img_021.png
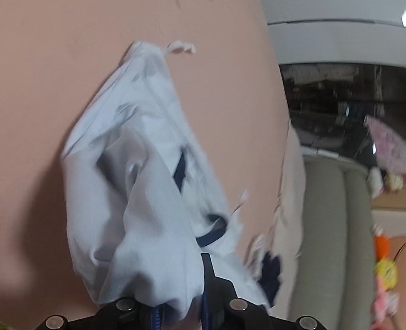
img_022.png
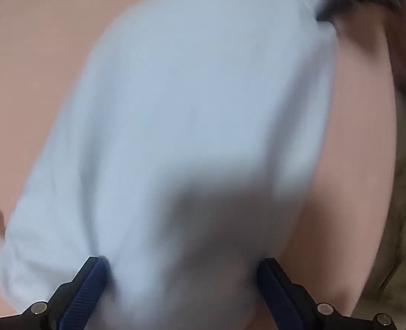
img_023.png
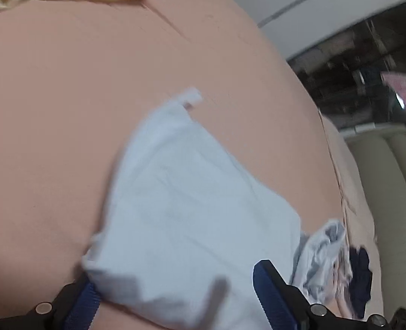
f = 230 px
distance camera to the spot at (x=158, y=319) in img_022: 10.4 cm.
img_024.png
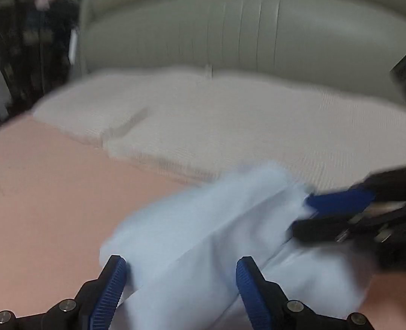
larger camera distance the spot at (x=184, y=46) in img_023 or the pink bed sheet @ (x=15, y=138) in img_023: The spot at (x=184, y=46) in img_023.
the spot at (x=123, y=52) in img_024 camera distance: 87.4 cm.
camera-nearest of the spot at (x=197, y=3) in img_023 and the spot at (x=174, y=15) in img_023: The spot at (x=174, y=15) in img_023.
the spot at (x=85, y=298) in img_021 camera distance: 15.3 cm.
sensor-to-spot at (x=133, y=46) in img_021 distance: 21.1 cm.
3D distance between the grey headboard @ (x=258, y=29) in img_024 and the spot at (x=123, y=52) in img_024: 57.7 cm.
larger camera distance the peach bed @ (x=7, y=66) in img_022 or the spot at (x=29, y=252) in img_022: The peach bed @ (x=7, y=66) in img_022.
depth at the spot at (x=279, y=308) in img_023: 7.9 cm.
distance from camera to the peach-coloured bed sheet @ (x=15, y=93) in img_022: 18.6 cm.
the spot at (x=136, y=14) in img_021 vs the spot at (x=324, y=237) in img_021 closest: The spot at (x=136, y=14) in img_021.
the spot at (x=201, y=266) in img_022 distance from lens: 11.5 cm.
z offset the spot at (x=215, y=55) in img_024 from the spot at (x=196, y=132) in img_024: 25.0 cm.
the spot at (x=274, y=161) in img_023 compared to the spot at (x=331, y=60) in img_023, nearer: The spot at (x=274, y=161) in img_023.
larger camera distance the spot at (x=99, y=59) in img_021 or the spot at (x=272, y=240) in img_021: The spot at (x=272, y=240) in img_021.
